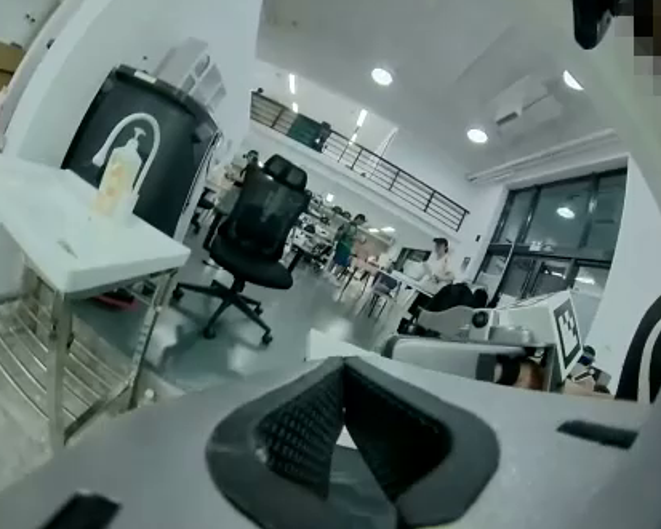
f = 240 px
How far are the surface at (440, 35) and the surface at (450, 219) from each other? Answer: 4.82 metres
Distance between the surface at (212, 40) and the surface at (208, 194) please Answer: 2.31 metres
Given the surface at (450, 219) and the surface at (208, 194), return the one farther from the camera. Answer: The surface at (450, 219)
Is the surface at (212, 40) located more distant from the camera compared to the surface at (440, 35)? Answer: No
